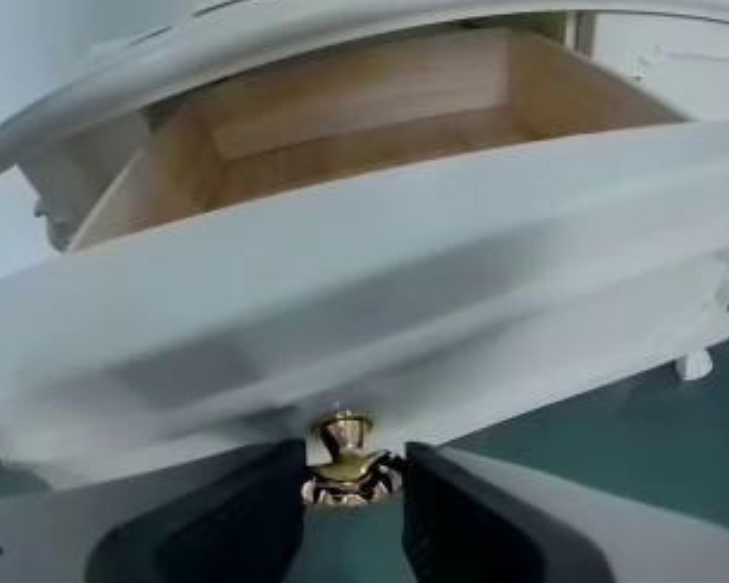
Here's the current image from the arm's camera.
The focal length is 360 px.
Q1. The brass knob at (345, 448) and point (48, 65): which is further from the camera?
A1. Point (48, 65) sits farther back.

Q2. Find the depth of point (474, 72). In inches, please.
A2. The depth is 10.2 inches.

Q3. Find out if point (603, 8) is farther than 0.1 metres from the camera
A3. Yep

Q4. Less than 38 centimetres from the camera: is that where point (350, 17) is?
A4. Yep

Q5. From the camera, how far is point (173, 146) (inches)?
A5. It's roughly 8.4 inches from the lens.

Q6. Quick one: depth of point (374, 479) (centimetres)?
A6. I'd estimate 10.3 centimetres.

